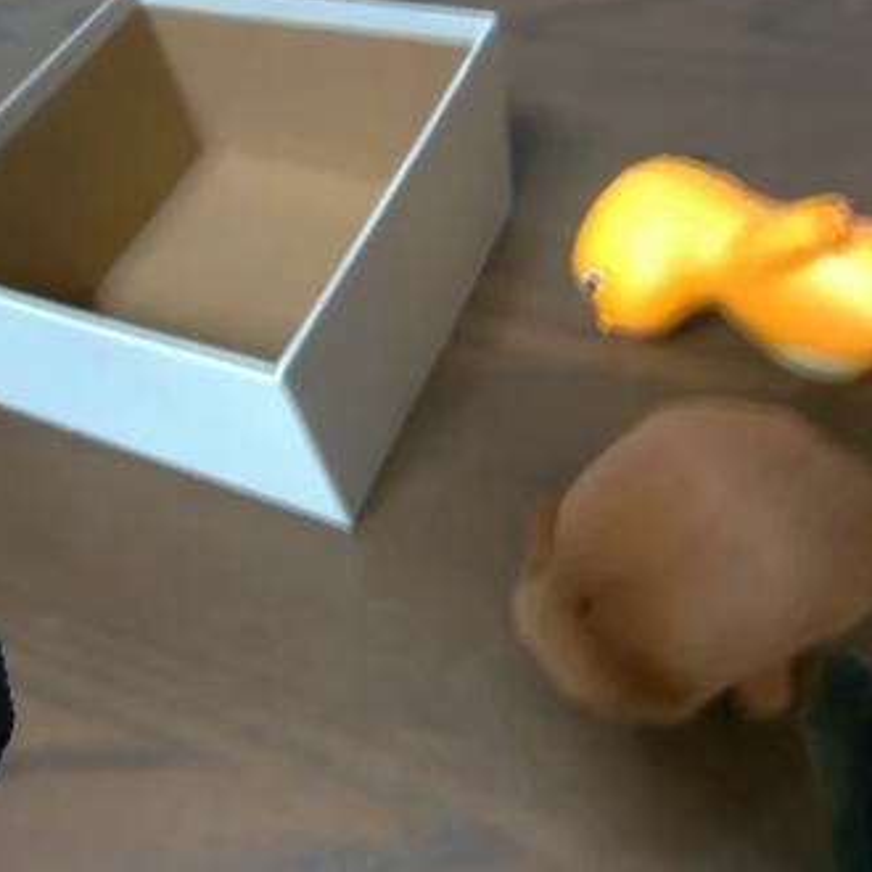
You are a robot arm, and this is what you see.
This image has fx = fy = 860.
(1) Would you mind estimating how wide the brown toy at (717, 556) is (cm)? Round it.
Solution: Around 10 centimetres across.
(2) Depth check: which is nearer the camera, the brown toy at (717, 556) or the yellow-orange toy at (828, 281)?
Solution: Closer: the brown toy
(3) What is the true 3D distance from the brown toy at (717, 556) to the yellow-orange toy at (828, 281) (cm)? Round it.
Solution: That's roughly 12 centimetres.
